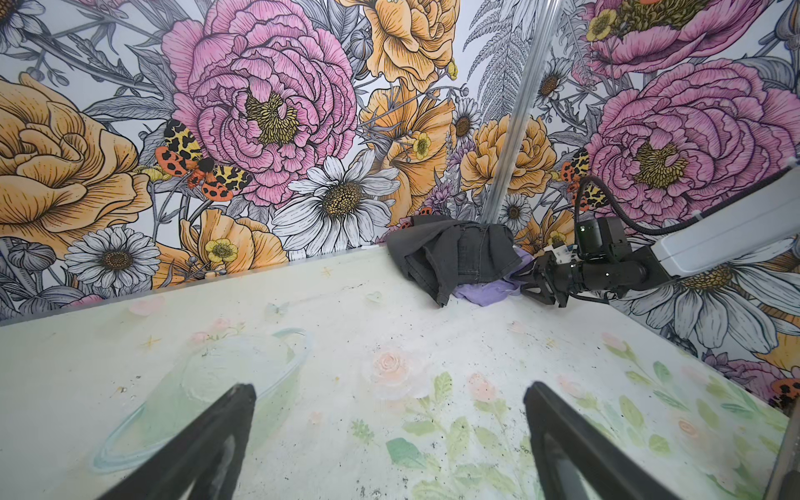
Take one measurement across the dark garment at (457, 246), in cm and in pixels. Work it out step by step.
Actual size ≈ 28.6 cm
Endpoints: (403, 273), (503, 225)
Size in pixels = sqrt((503 - 403)^2 + (273 - 225)^2) = 111 px
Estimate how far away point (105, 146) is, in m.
0.45
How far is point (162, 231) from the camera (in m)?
0.54
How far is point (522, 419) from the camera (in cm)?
41.9
